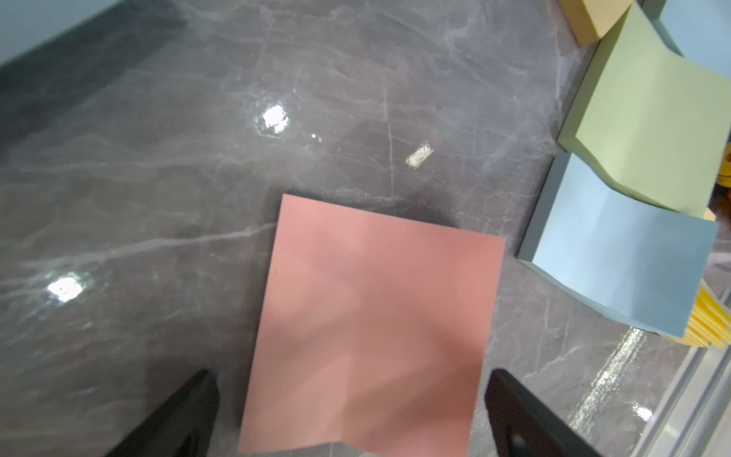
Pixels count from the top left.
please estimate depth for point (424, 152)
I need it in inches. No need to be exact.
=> 5 in.
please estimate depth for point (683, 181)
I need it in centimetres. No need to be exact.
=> 15 cm.
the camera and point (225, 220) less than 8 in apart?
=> Yes.
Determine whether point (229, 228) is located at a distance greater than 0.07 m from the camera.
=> Yes.
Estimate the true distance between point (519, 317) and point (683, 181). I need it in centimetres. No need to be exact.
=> 10 cm.
